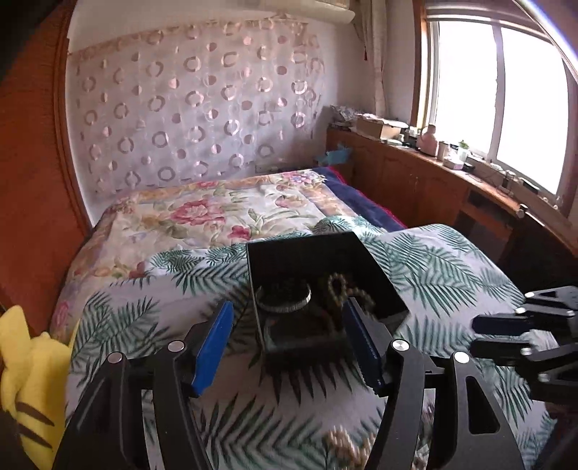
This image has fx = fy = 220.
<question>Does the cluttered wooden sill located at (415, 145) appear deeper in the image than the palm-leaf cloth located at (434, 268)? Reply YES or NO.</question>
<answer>YES.</answer>
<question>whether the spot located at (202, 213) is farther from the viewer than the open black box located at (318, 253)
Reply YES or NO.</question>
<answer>YES.</answer>
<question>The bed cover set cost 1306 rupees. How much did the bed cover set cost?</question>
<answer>The bed cover set cost 1306 rupees.</answer>
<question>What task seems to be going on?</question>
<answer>Sorting jewelry-like items on a bed</answer>
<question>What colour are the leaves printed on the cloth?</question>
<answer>Green</answer>
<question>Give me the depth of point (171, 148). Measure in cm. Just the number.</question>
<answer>157.2</answer>
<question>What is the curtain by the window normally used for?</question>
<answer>Blocking light and giving privacy</answer>
